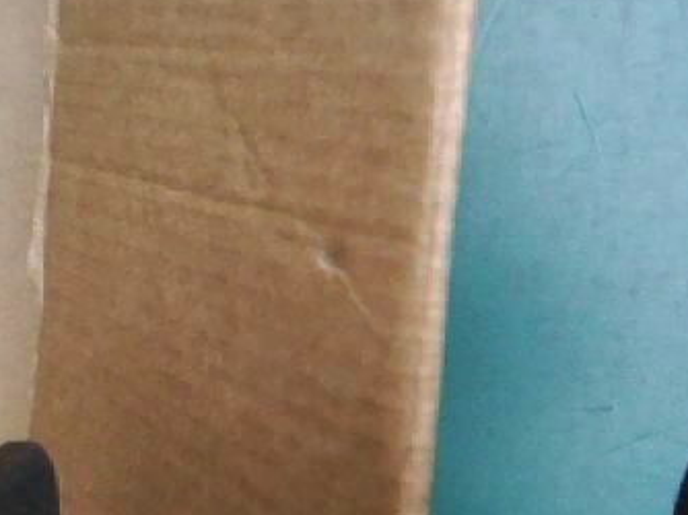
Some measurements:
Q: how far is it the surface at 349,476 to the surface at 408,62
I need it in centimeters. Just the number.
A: 5
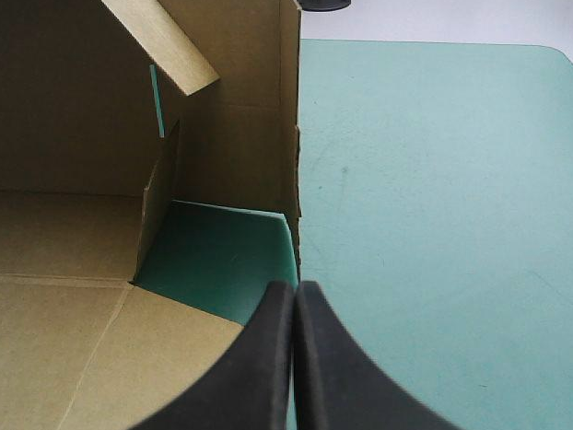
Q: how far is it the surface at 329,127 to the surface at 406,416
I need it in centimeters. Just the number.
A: 46
